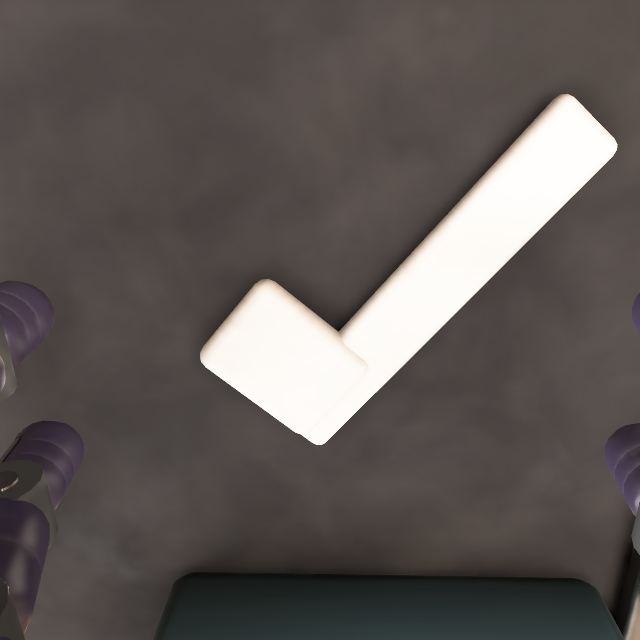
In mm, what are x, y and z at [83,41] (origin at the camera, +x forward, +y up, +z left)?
(158, 82, 70)

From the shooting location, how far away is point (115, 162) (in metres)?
0.17

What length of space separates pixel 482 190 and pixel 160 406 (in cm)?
13.7

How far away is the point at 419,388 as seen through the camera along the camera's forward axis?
194 millimetres

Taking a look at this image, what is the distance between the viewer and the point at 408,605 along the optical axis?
208mm

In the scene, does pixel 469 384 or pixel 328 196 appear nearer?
pixel 328 196

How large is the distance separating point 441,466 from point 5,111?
0.19 meters

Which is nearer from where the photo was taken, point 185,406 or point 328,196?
point 328,196

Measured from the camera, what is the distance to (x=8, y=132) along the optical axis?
0.550 feet

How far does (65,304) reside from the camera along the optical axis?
18.8 centimetres

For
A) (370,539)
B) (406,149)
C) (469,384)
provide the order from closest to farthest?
1. (406,149)
2. (469,384)
3. (370,539)

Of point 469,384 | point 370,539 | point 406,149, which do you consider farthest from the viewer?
point 370,539

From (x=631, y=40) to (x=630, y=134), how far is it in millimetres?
26

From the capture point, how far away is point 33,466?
13.9 cm

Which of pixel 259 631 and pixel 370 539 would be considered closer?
pixel 259 631

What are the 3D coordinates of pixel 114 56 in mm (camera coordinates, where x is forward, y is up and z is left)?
(159, 79, 61)

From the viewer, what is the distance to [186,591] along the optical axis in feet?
0.71

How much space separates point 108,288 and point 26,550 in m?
0.09

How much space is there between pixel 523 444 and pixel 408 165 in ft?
0.37

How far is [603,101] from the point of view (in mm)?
158

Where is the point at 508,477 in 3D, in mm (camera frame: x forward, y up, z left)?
(206, -61, -73)

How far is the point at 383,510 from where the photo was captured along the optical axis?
0.21 meters

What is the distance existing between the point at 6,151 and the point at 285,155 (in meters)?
0.09
